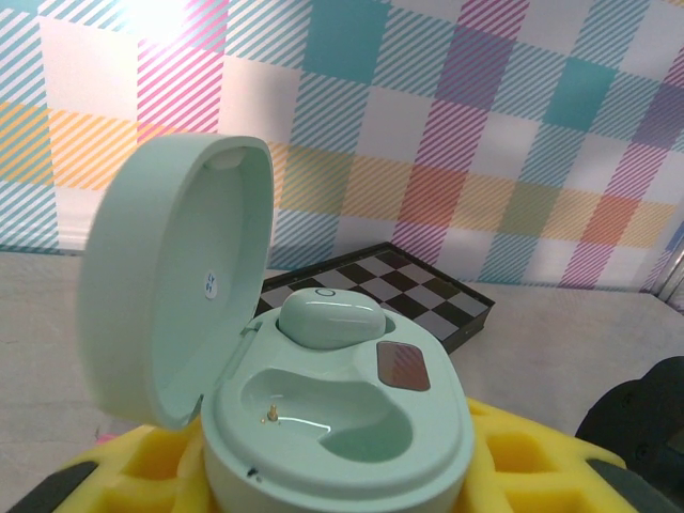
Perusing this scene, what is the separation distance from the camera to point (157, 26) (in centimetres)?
43.5

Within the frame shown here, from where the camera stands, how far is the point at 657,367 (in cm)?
15.5

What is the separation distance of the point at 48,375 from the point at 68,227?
8.95 inches

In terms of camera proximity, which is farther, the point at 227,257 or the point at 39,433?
the point at 39,433

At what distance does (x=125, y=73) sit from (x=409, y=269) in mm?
410

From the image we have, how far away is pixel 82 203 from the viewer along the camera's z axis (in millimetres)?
498

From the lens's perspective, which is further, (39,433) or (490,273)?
(490,273)

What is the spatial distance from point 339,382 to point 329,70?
1.619 feet

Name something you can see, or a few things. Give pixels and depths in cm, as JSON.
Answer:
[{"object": "open charging case", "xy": [342, 422], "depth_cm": 6.4}]

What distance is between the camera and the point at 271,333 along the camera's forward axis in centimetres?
7.9

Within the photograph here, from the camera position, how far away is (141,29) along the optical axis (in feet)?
1.422

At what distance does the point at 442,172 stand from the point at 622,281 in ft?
1.595

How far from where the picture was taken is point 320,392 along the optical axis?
67mm

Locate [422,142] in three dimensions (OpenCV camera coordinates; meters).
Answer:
(0.118, -0.156, 0.568)

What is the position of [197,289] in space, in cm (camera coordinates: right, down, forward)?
(-2.6, 0.6, 7.8)

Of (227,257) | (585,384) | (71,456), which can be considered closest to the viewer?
(227,257)

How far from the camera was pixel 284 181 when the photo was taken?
54.7 centimetres

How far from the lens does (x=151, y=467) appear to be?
68 mm
